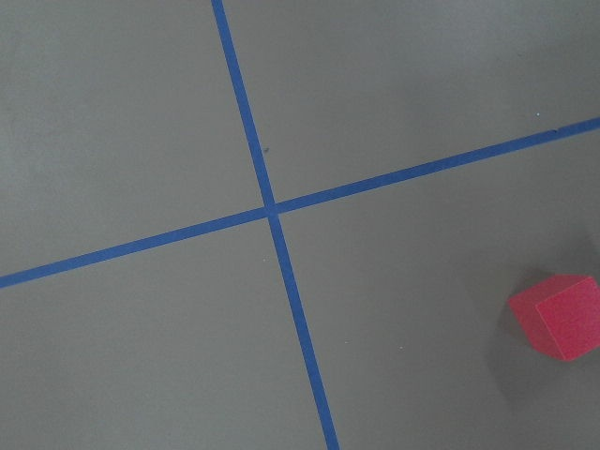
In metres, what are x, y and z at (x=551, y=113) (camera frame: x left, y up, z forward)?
(-0.229, 0.103, 0.394)

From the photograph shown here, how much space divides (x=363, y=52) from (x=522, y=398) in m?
0.338

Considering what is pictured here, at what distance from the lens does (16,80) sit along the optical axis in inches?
16.15

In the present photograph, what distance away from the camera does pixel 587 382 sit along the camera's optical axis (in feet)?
1.223

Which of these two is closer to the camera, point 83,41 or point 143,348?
point 143,348

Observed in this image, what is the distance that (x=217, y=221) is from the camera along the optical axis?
39.4 centimetres

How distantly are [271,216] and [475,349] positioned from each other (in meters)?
0.213

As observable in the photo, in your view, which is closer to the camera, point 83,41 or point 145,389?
point 145,389

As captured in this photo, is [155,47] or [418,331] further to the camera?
[155,47]

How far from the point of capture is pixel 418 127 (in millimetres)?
396

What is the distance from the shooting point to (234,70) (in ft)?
1.329

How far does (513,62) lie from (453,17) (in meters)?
0.069

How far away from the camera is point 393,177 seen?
0.393 metres

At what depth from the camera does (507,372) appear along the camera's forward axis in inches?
14.78

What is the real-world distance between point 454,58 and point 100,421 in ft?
1.495

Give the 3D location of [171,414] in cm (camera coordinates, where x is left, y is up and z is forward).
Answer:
(11.3, -16.4, 38.0)

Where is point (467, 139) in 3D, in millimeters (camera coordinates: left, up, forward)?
(-152, 79, 394)

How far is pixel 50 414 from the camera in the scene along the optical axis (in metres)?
0.383

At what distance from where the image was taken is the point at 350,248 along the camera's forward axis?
0.388 metres

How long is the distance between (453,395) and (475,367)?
0.102 feet

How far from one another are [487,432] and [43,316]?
0.403 meters
